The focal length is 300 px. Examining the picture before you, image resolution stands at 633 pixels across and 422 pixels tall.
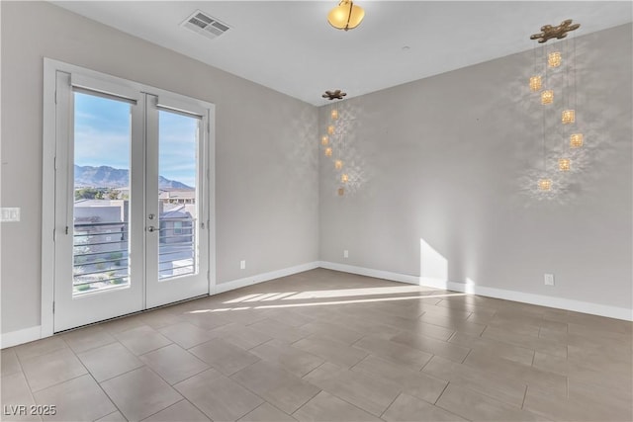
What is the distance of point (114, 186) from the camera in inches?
131

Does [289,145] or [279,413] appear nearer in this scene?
[279,413]

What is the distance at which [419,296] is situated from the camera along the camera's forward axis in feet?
13.6

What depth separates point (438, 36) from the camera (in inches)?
137

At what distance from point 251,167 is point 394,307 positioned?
2.92 meters

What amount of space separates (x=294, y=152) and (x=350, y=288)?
259cm

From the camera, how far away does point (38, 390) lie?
6.82ft

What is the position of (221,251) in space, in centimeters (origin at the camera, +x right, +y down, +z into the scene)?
(-137, 58, 437)

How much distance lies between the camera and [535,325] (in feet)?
10.4

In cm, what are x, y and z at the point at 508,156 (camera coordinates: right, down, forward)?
(252, -71, 398)

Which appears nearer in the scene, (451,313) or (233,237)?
(451,313)

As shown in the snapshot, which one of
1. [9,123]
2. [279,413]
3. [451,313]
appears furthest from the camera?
[451,313]

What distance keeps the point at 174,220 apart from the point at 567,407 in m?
4.06

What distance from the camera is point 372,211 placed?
533 cm

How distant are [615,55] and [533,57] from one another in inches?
30.0

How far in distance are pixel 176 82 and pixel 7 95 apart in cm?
164

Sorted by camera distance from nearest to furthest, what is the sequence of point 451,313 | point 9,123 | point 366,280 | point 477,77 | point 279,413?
point 279,413 → point 9,123 → point 451,313 → point 477,77 → point 366,280

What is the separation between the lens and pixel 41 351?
2.62 meters

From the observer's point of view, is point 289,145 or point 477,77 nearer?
point 477,77

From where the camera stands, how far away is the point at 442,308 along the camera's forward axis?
368 cm

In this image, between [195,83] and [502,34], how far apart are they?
3.80m

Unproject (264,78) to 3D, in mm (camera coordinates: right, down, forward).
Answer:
(-796, -2031, 4648)

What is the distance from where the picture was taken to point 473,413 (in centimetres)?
184
